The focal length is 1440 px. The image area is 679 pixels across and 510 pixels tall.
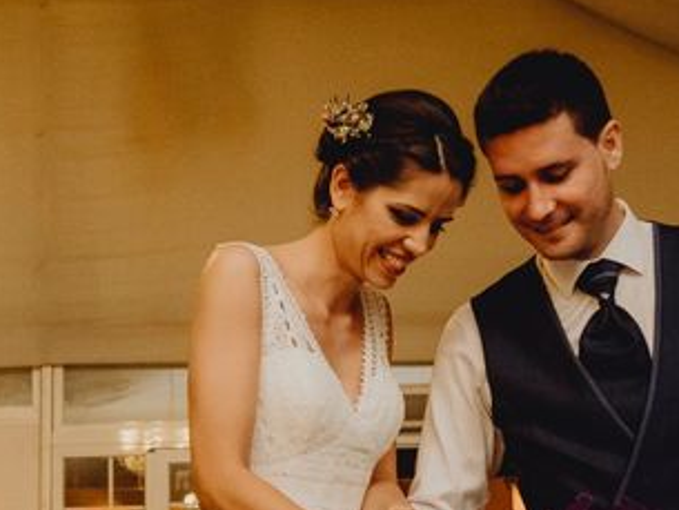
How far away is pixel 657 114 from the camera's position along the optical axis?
24.6 ft

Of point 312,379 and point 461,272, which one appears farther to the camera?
point 461,272

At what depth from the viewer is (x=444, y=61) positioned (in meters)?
7.63

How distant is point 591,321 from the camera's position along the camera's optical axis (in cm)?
215

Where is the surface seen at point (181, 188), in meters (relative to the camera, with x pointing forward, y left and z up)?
(7.45, 0.82, 0.35)

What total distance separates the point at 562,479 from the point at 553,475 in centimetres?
2

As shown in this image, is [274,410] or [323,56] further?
[323,56]

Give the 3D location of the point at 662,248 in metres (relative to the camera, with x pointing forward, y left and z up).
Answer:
(2.22, -0.48, 0.01)

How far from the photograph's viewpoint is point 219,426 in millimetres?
2176

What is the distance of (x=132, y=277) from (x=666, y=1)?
2.88m

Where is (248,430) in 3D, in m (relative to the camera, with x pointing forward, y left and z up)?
(2.22, 0.14, -0.27)

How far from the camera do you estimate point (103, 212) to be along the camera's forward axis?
7.43 m

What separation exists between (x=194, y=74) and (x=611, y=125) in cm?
559

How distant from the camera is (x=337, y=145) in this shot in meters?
2.39

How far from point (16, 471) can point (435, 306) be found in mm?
2291

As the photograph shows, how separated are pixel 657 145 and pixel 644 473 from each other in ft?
18.3

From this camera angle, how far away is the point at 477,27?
767cm

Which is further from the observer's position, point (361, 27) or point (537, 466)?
point (361, 27)

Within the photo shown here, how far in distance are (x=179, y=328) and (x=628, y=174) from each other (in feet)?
7.80

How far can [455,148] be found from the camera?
2.33m

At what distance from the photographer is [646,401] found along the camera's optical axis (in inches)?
81.6
